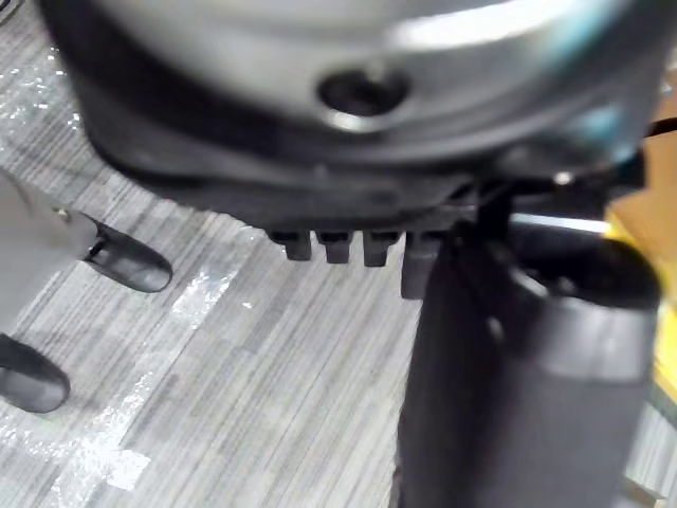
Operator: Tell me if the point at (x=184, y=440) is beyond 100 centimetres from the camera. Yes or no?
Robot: no
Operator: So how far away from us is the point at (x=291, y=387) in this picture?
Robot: 65.2 centimetres
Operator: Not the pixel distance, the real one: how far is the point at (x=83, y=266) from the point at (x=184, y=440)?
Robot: 35.2 centimetres
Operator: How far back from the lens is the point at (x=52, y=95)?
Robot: 48.5 centimetres
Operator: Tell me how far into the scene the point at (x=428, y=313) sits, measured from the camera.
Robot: 6.4 centimetres
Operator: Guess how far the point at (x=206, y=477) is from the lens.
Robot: 60.3 centimetres
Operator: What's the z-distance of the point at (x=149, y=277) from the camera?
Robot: 52.5 centimetres
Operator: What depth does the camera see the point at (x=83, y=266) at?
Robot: 50.0 centimetres
